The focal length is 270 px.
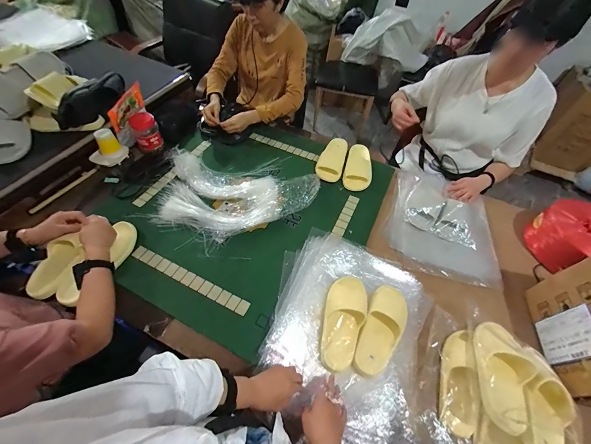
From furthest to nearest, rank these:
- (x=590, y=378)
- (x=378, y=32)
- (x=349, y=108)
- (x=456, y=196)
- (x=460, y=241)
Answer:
1. (x=349, y=108)
2. (x=378, y=32)
3. (x=456, y=196)
4. (x=460, y=241)
5. (x=590, y=378)

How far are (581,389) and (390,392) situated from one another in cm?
40.5

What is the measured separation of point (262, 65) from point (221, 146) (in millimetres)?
399

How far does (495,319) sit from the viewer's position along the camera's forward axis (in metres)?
0.698

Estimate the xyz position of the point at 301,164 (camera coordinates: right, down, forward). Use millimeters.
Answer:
(25, -224, 1045)

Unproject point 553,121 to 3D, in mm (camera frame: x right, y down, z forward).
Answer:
(1550, -606, 1618)

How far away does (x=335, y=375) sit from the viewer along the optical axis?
0.616m

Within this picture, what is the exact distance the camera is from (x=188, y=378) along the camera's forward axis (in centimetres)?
39.5

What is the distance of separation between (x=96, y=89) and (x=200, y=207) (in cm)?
51.9

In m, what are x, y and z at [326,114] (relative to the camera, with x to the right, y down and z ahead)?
(0.243, -0.833, 2.094)

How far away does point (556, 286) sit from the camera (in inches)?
26.55

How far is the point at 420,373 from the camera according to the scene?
24.58 inches

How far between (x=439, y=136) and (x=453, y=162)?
118 millimetres

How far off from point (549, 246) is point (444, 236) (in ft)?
1.109

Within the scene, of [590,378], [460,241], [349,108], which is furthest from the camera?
[349,108]

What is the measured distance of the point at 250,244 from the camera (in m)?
0.837

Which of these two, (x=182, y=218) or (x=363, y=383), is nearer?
(x=363, y=383)

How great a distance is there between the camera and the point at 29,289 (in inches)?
27.24

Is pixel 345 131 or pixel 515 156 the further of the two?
pixel 345 131

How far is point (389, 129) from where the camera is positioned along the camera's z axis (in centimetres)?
208.4

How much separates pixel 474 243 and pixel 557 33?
0.617 m

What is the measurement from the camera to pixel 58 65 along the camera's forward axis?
0.955 m

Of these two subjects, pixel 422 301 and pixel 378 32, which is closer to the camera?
pixel 422 301
